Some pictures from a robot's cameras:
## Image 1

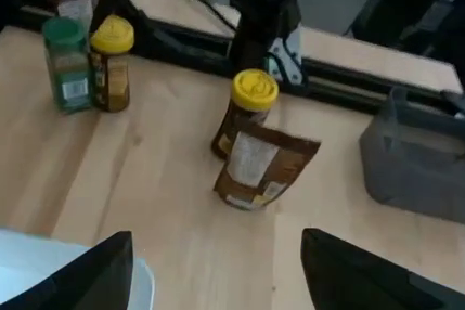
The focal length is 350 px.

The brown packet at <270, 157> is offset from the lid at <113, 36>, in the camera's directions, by 6.2 in right, 5.2 in down and 1.4 in back.
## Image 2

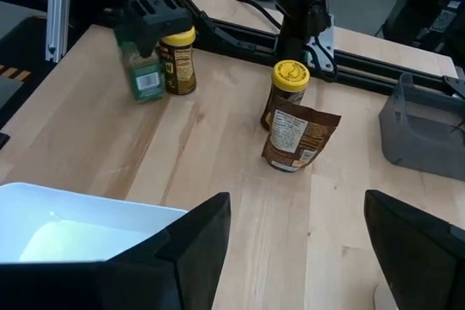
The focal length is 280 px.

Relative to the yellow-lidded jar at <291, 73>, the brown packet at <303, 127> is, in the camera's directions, 0.5 in right, 2.9 in down and 1.1 in back.
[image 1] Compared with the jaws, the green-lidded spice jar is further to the left in the image.
